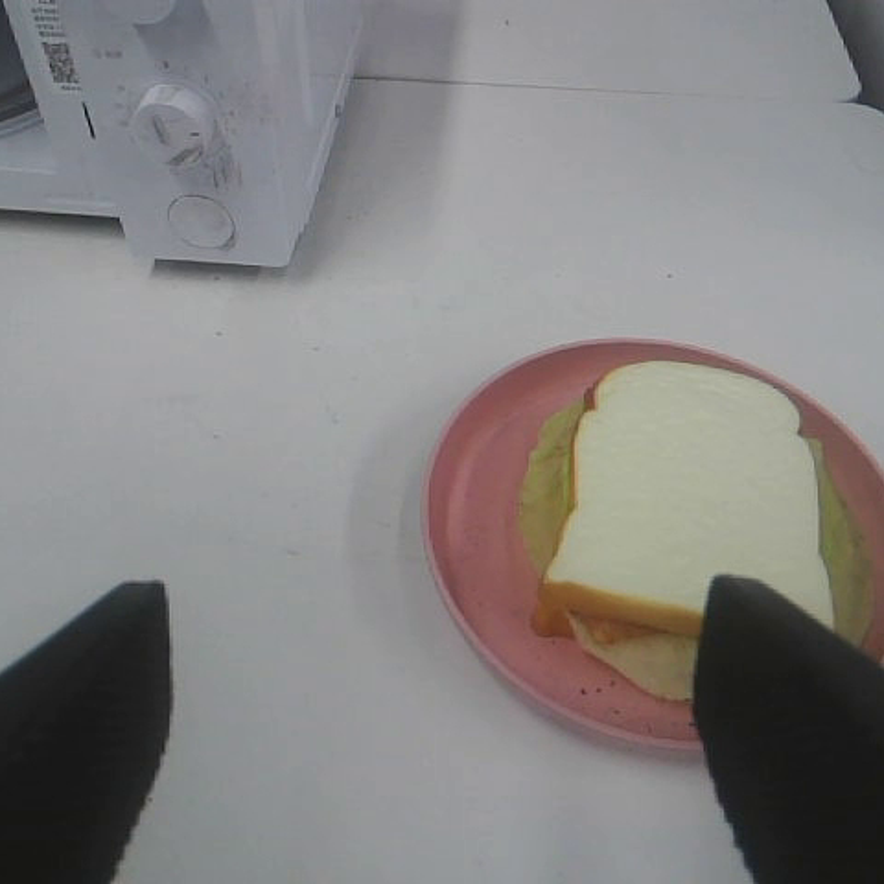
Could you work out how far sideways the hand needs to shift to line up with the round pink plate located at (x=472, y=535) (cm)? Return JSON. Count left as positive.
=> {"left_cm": -2.3}
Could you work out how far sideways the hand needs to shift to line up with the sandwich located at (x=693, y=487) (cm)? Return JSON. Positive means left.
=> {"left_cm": -11.2}
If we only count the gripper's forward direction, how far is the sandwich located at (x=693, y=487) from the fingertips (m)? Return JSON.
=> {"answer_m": 0.240}
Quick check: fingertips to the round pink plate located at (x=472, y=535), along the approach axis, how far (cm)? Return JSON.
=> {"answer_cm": 26.9}
